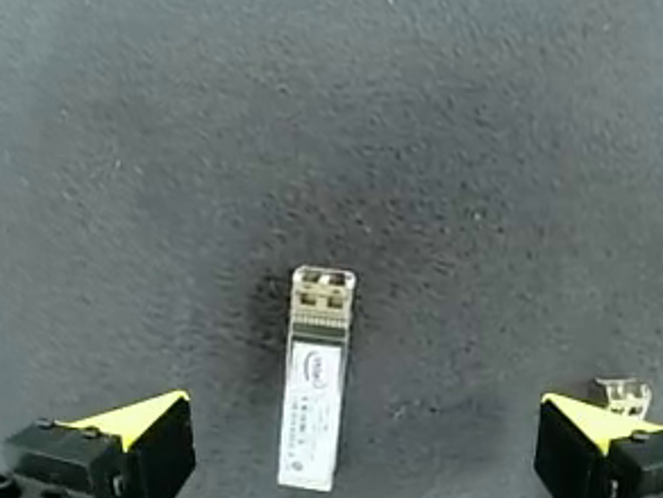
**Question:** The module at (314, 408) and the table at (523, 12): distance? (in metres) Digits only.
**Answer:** 0.117

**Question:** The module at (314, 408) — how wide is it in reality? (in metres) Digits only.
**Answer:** 0.014

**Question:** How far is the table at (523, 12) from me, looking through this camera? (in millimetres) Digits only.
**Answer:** 119

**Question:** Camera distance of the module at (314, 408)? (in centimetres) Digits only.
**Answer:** 10.6

